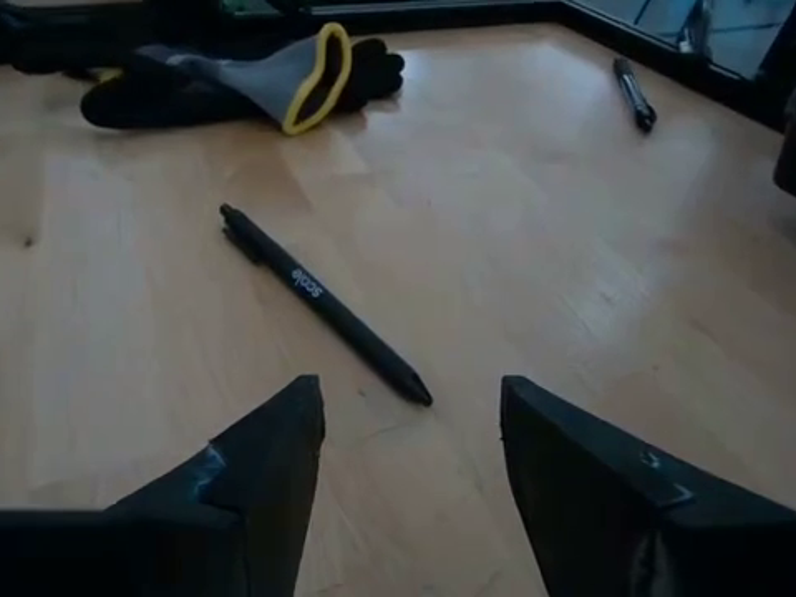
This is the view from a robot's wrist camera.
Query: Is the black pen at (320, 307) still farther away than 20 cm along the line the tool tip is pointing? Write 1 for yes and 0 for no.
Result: 0
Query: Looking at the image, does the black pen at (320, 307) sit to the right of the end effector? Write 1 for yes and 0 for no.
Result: 0
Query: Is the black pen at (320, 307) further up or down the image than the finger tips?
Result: up
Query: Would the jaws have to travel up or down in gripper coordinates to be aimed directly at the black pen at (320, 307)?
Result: down
